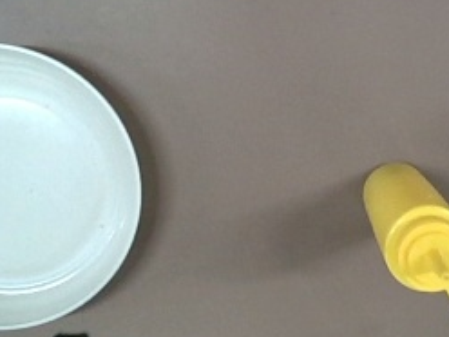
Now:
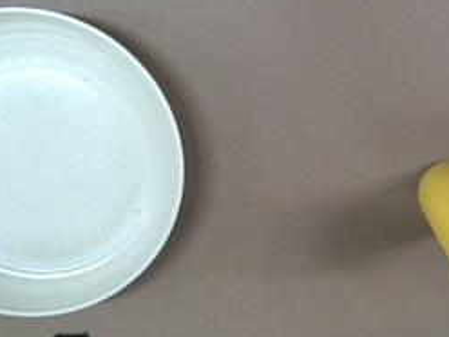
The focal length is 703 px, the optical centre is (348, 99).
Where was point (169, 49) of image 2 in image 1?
[123, 74]
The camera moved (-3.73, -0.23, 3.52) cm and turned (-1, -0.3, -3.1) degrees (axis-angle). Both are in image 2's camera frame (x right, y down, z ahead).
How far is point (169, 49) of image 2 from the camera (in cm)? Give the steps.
Match in image 1: (123, 74)
Lens distortion: small
Corrected for the turn = (123, 74) rotated by (1, 0.3, 3.1) degrees = (129, 50)
Parallax in x = 129 − 169 = -40 px
Pixels from centre = 129 − 348 = -219 px
Depth = (focal length × move right − pixels from centre × move ahead) / parallax = (703 × (-3.73) − (-219) × 3.52) / (-40) = (-2622.19 − (-770.88)) / (-40) = -1851.31 / (-40) = 46.3 cm
